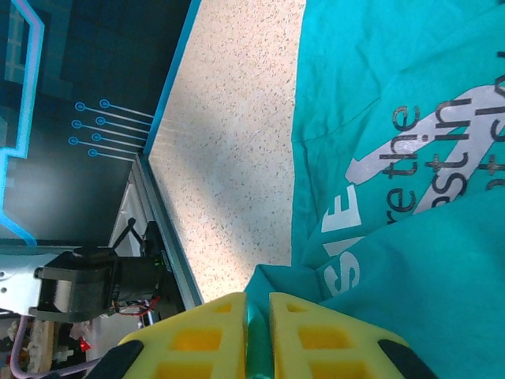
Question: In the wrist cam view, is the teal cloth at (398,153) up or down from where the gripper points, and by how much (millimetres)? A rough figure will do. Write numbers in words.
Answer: up twenty-two millimetres

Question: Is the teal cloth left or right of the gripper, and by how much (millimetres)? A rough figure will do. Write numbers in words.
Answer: right seventy millimetres

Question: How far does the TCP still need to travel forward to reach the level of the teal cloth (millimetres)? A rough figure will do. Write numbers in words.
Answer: seventy-seven millimetres

